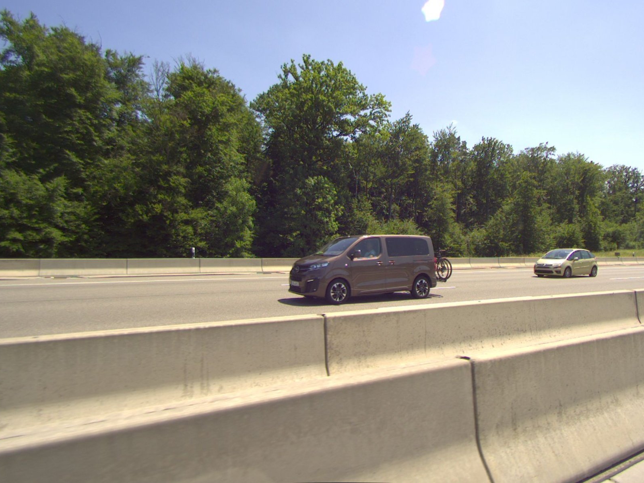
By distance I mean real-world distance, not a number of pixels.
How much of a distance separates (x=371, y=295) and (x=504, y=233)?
227 ft

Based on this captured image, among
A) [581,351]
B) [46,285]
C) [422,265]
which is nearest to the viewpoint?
[581,351]

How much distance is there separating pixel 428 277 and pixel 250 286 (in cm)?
621

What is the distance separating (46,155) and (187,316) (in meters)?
37.5

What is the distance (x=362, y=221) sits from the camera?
51559 millimetres

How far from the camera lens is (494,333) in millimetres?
4894

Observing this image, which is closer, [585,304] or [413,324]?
[413,324]

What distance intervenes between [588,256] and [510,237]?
54.8 meters

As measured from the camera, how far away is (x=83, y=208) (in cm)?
3525

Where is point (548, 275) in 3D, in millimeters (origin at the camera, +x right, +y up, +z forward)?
(12023, -1726, 20298)

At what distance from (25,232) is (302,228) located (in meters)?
24.6

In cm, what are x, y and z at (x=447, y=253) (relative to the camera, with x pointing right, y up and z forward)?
(401, -36, 1246)

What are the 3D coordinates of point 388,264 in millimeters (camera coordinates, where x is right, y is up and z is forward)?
(1951, -636, 11461)

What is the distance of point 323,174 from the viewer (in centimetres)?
5238

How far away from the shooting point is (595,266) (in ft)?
75.2

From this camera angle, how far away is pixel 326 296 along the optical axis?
11.7m

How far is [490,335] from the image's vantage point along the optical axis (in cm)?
487

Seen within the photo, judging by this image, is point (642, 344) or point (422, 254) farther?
point (422, 254)

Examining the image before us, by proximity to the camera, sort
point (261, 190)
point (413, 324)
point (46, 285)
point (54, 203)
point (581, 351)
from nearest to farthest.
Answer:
point (581, 351), point (413, 324), point (46, 285), point (54, 203), point (261, 190)

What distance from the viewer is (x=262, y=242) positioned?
49.8m

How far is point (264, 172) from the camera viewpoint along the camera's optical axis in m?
62.1

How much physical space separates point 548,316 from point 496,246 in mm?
69370

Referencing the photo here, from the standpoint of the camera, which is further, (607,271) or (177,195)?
(177,195)
